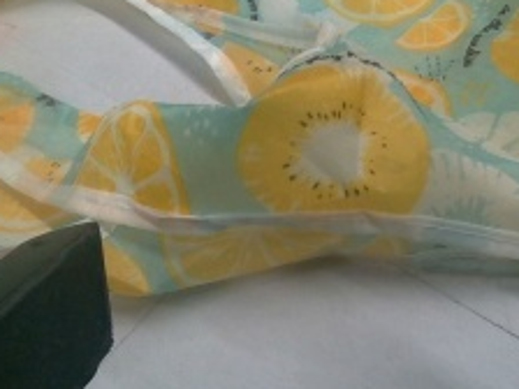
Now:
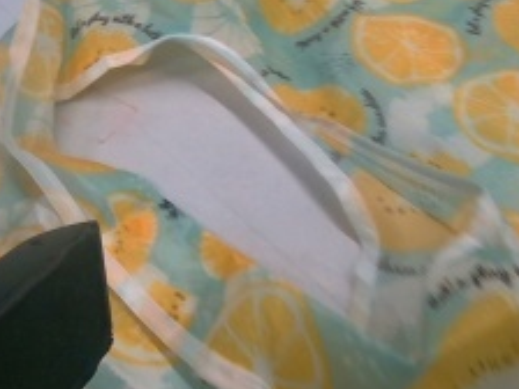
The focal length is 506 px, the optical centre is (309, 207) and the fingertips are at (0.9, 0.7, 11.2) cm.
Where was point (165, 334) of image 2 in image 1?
[39, 194]
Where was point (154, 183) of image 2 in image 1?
[32, 81]
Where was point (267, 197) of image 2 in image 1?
[145, 81]
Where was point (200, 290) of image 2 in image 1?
[75, 155]
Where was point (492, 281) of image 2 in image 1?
[324, 60]
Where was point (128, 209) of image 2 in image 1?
[3, 102]
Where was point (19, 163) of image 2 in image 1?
out of view
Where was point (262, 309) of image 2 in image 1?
[119, 128]
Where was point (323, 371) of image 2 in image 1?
[169, 154]
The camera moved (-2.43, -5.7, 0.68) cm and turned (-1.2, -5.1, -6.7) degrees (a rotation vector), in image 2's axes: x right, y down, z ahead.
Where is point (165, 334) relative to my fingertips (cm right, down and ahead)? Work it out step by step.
Match in image 1: (39, 194)
Lens distortion: small
Without the rotation = (39, 194) rotated by (1.2, 5.1, 6.7) degrees = (98, 157)
Disparity in y = 157 - 334 = -177 px
Pixels from centre = 157 - 207 = -50 px
Depth = (focal length · move down - pixels from centre · move ahead) / disparity = (506 · (-5.7) - (-50) · 0.68) / (-177) = (-2884.2 - (-34)) / (-177) = -2850.2 / (-177) = 16.1 cm
Right of the camera = (x - centre x) · depth / focal length = (165 - 309) · 16.1 / 506 = -4.6 cm
Down from the camera = (y - centre y) · depth / focal length = (334 - 207) · 16.1 / 506 = 4.0 cm
Offset = (right, down, depth) - fingertips = (-4.6, 4.0, 16.1) - (0.9, 0.7, 11.2) = (-5.5, 3.3, 4.9) cm
Between the fingers? no
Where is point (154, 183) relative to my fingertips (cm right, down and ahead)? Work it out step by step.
Match in image 1: (32, 81)
Lens distortion: small
Without the rotation = (32, 81) rotated by (1.2, 5.1, 6.7) degrees = (103, 47)
Disparity in y = 47 - 183 = -136 px
Pixels from centre = 47 - 207 = -160 px
Depth = (focal length · move down - pixels from centre · move ahead) / disparity = (506 · (-5.7) - (-160) · 0.68) / (-136) = (-2884.2 - (-108.8)) / (-136) = -2775.4 / (-136) = 20.4 cm
Right of the camera = (x - centre x) · depth / focal length = (154 - 309) · 20.4 / 506 = -6.2 cm
Down from the camera = (y - centre y) · depth / focal length = (183 - 207) · 20.4 / 506 = -1.0 cm
Offset = (right, down, depth) - fingertips = (-6.2, -1.0, 20.4) - (0.9, 0.7, 11.2) = (-7.1, -1.7, 9.2) cm
Between the fingers? no
